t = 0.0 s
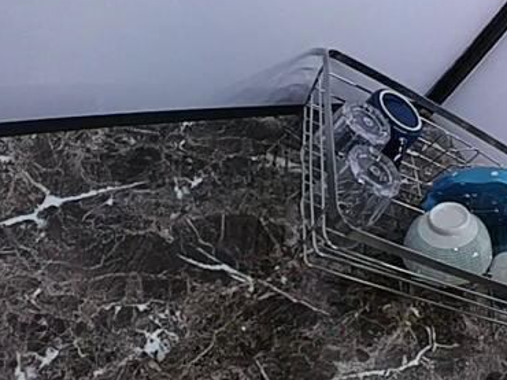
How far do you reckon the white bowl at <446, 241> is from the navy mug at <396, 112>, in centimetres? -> around 18.1 centimetres
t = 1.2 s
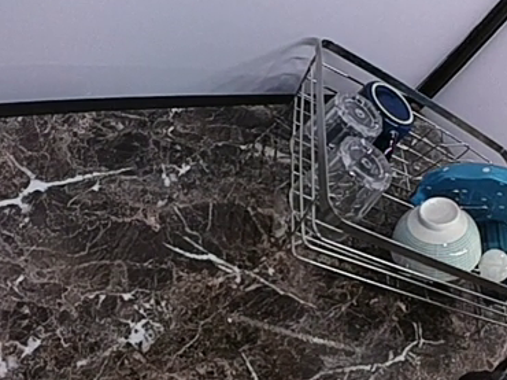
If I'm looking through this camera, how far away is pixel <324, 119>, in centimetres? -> around 51.0 centimetres
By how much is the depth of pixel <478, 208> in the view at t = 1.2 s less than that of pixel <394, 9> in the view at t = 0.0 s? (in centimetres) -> 10.7 centimetres
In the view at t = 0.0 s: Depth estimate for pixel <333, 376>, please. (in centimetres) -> around 43.6 centimetres
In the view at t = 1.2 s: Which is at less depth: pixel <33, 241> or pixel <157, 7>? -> pixel <33, 241>
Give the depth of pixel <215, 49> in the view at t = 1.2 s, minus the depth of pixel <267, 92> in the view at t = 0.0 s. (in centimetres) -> -11.2 centimetres
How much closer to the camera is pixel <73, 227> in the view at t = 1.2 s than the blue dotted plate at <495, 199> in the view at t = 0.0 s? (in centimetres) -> 11.1 centimetres
